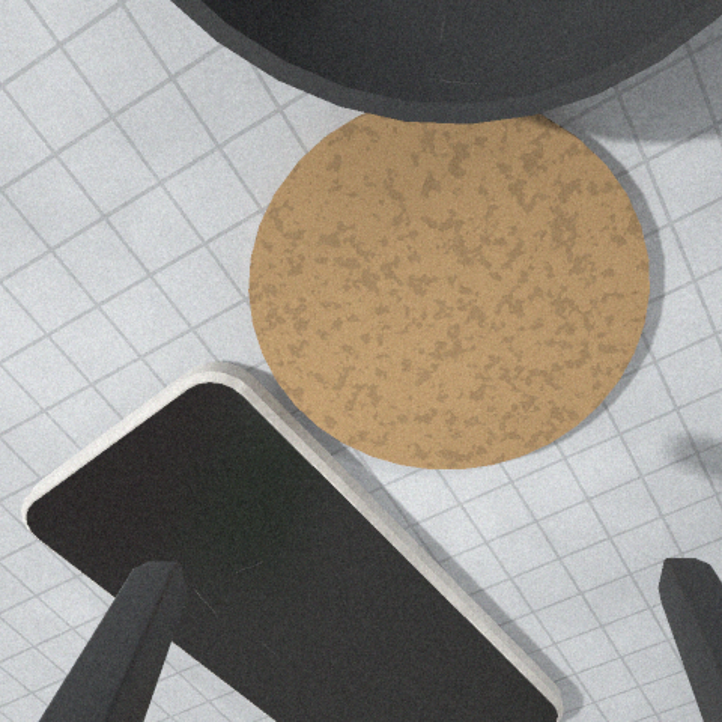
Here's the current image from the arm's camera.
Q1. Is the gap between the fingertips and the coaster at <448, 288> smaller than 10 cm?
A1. Yes

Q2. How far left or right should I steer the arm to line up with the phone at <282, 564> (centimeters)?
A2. 3.8 cm to the left

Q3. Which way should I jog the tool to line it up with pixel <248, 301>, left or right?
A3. Left

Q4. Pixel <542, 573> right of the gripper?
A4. Yes

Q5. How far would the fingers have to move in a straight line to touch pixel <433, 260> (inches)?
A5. 3.1 in

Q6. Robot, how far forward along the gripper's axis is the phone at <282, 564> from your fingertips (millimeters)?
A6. 70 mm

